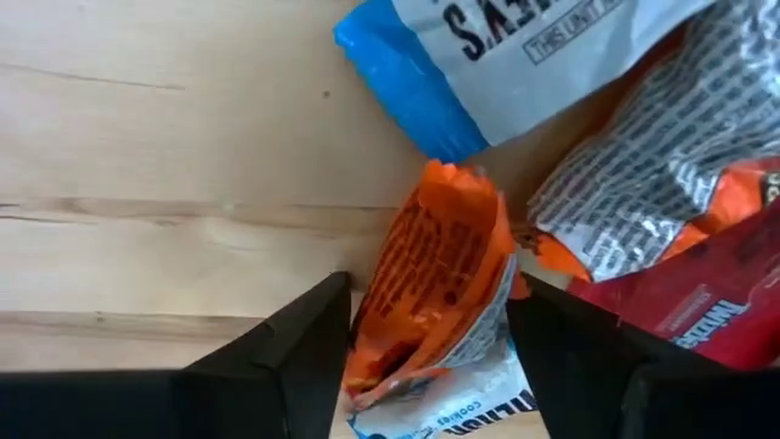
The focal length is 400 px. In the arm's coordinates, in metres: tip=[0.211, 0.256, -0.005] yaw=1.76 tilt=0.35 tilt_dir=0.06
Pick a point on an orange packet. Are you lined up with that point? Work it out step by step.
Orange packet: pixel (435, 274)
Going straight down, the gripper lands at: (436, 287)
Error right in the image ≈ -0.002 m
Error up in the image ≈ 0.024 m
Image right, in the arm's axes = (cos(yaw), sin(yaw)) = (cos(1.76), sin(1.76)) = (-0.188, 0.982)
Image up, in the arm's axes = (-sin(yaw), cos(yaw)) = (-0.982, -0.188)
Move = error right · image right + error up · image up = -0.002 · (-0.188, 0.982) + 0.024 · (-0.982, -0.188) = (-0.023, -0.006) m
Target = tip + move = (0.211, 0.256) + (-0.023, -0.006) = (0.188, 0.250) m
Length of the move = √((-0.023)² + (-0.006)²) = 0.024 m
Lined up (within 0.02 m)? 0.024 ≥ 0.02, so no
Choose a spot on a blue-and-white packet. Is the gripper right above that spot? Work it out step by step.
Blue-and-white packet: pixel (512, 49)
Going straight down, the gripper lands at: (436, 287)
Error right in the image ≈ 0.007 m
Error up in the image ≈ 0.067 m
Image right, in the arm's axes = (cos(yaw), sin(yaw)) = (cos(1.76), sin(1.76)) = (-0.188, 0.982)
Image up, in the arm's axes = (-sin(yaw), cos(yaw)) = (-0.982, -0.188)
Move = error right · image right + error up · image up = 0.007 · (-0.188, 0.982) + 0.067 · (-0.982, -0.188) = (-0.067, -0.006) m
Target = tip + move = (0.211, 0.256) + (-0.067, -0.006) = (0.144, 0.250) m
Length of the move = √((-0.067)² + (-0.006)²) = 0.067 m
Lined up (within 0.02 m)? 0.067 ≥ 0.02, so no
